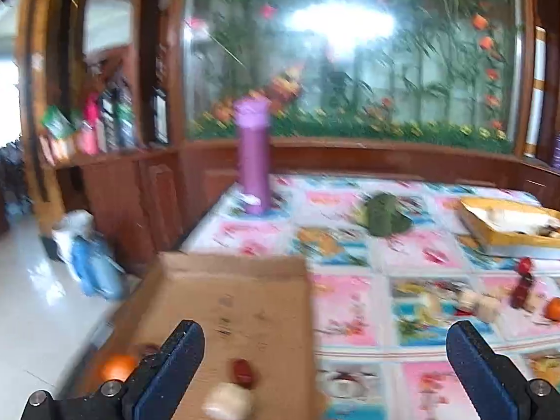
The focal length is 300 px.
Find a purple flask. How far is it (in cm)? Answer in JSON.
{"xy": [252, 113], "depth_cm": 50.3}
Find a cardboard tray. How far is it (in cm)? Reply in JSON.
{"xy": [252, 304], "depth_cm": 35.2}
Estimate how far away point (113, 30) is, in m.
1.670
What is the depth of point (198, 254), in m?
0.385
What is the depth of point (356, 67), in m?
1.295
